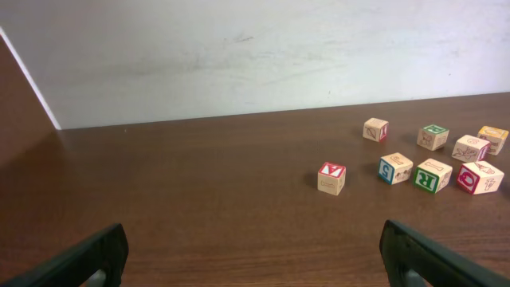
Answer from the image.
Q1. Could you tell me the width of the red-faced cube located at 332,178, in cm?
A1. Approximately 3.8 cm

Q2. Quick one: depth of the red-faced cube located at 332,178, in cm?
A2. Approximately 34.5 cm

